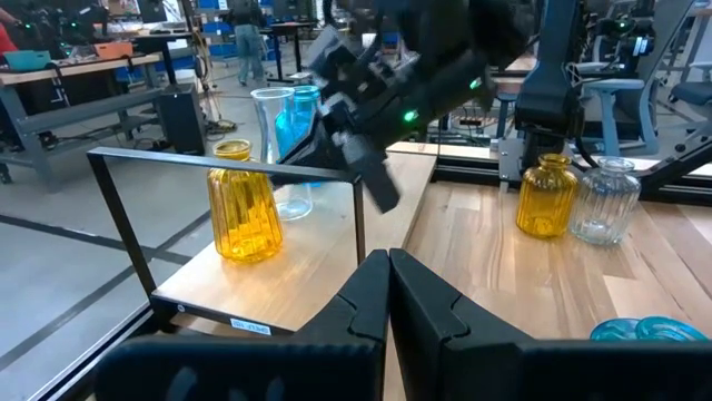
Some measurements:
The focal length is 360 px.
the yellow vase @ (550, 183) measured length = 10.3 cm
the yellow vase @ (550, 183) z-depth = 42.9 cm
